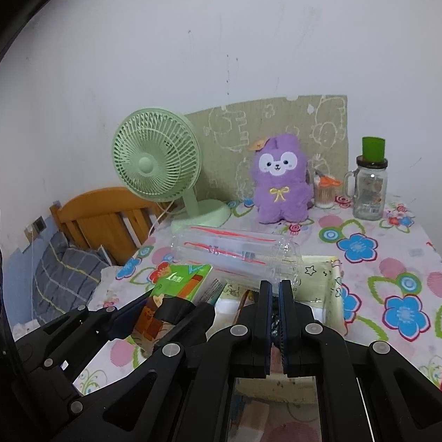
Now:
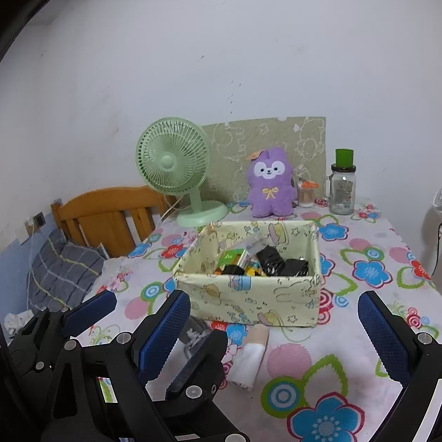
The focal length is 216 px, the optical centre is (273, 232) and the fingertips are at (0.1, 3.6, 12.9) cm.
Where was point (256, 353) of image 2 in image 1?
[252, 439]
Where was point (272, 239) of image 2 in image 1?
[282, 276]
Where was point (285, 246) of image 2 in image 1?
[296, 287]
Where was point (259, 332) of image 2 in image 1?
[257, 413]
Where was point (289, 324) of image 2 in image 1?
[296, 401]
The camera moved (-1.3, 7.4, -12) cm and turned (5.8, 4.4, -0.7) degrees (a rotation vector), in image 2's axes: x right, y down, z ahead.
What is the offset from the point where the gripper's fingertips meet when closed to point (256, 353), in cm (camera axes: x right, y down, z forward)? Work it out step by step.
Match in image 1: (252, 439)
Lens distortion: too large to triangulate
Depth by eye ≈ 23.9 cm
Right of the camera ≈ -2.1 cm
Down from the camera ≈ 15.1 cm
Offset = (right, down, depth) - fingertips = (-2.1, 15.1, 23.9) - (0.1, 3.6, 12.9) = (-2.2, 11.5, 11.0) cm
Between the fingers? no
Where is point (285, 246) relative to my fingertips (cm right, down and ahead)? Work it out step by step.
Match in image 1: (296, 287)
Lens distortion: small
Corrected for the turn = (296, 287) rotated by (-5.8, -4.4, 0.7) degrees = (279, 311)
Shift in y = 311 - 246 = 65 px
Pixels from centre = 311 - 232 = 79 px
Depth = (focal length * move down - pixels from centre * move ahead) / shift = (216 * 7.4 - 79 * (-12)) / 65 = (1598.4 - (-948)) / 65 = 2546.4 / 65 = 39.2 cm
Right of the camera = (x - centre x) * depth / focal length = (285 - 273) * 39.2 / 216 = 2.2 cm
Down from the camera = (y - centre y) * depth / focal length = (246 - 232) * 39.2 / 216 = 2.5 cm
Offset = (right, down, depth) - fingertips = (2.2, 2.5, 39.2) - (0.1, 3.6, 12.9) = (2.1, -1.1, 26.3) cm
Between the fingers? no
